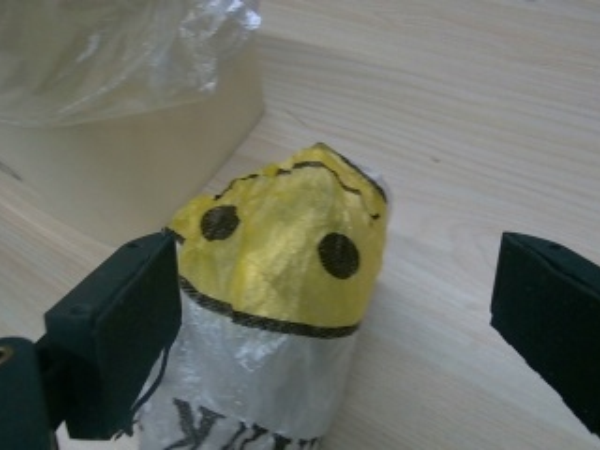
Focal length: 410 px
**Identify the one closer to the camera: the crumpled smiley-face bag at pixel column 278, row 310 or point column 308, row 92.**
The crumpled smiley-face bag at pixel column 278, row 310.

